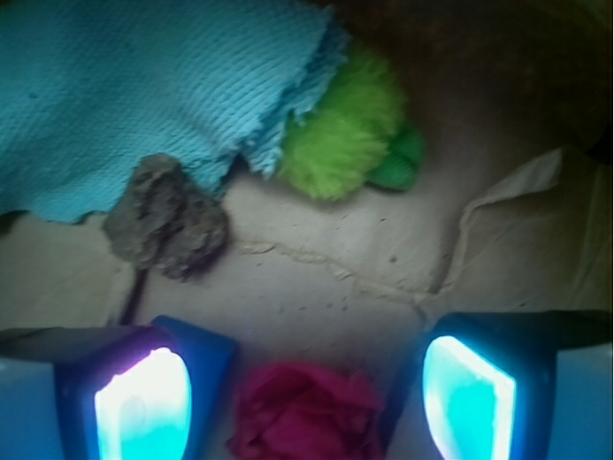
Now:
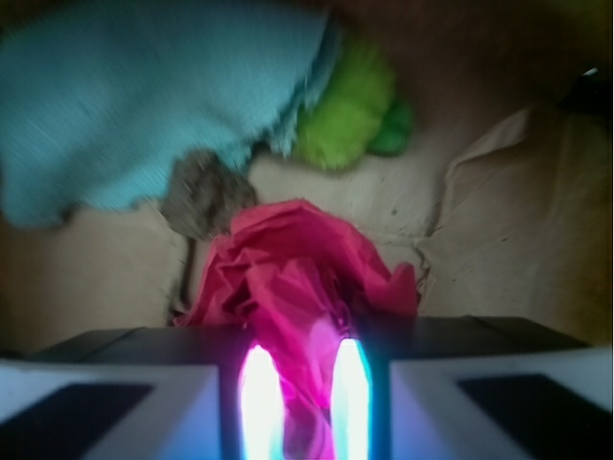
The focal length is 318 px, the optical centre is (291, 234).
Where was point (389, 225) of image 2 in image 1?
[387, 276]
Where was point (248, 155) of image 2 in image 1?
[225, 175]
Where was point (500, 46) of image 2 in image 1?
[526, 80]
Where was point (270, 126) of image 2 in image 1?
[250, 139]
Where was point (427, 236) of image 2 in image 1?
[431, 293]
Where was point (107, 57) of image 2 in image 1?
[69, 40]
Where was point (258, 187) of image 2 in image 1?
[233, 215]
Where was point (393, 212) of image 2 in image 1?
[392, 259]
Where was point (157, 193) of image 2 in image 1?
[113, 209]
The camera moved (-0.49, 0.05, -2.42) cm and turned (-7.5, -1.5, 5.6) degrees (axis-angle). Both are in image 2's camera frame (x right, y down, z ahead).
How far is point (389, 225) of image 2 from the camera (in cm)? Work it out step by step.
In image 1: (387, 276)
Lens distortion: small
Without the rotation = (387, 276) rotated by (7.5, 1.5, -5.6) degrees = (397, 224)
Disparity in x = 397 - 389 = 8 px, too small to triangulate
Depth by eye ~ 14.1 cm
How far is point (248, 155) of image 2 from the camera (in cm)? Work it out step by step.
In image 1: (225, 175)
Lens distortion: small
Without the rotation = (225, 175) rotated by (7.5, 1.5, -5.6) degrees = (224, 138)
Disparity in x = 224 - 248 = -24 px
Pixels from centre = 224 - 291 = -67 px
Depth = (focal length * move right - pixels from centre * move ahead) / disparity = (318 * (-0.49) - (-67) * (-2.42)) / (-24) = (-155.82 - 162.14) / (-24) = -317.96 / (-24) = 13.2 cm
